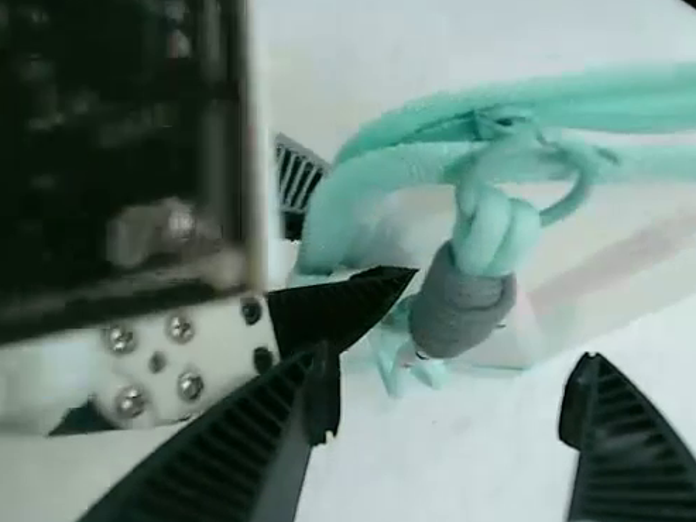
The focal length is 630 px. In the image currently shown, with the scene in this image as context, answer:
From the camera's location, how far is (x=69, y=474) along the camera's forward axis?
0.264m

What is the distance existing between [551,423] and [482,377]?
0.041 meters

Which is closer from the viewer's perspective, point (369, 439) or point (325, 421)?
point (325, 421)

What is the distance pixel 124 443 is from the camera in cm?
27.2

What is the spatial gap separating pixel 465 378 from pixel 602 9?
263 mm

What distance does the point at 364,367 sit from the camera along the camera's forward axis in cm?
30.3

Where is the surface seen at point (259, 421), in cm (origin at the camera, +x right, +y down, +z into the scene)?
(-1.5, 2.7, 10.9)

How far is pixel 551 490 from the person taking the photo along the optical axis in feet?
0.994

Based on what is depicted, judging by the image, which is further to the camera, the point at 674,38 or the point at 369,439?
the point at 674,38

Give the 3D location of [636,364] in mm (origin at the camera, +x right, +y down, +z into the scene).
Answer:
(152, 55, 331)

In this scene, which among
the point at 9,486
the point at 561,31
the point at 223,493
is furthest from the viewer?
the point at 561,31

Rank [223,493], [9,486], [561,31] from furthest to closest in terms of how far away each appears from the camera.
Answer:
[561,31]
[9,486]
[223,493]

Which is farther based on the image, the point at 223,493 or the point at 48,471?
the point at 48,471

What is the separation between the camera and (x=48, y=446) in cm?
26.6

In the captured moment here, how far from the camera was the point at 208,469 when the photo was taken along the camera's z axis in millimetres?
97

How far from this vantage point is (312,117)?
0.339m

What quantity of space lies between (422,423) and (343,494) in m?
0.049

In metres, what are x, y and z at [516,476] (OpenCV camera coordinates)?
(0.080, 0.103, 0.302)

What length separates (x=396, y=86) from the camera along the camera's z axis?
14.00 inches

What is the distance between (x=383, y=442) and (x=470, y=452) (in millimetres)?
43

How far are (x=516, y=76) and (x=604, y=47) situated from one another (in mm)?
70

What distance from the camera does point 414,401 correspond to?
0.993ft
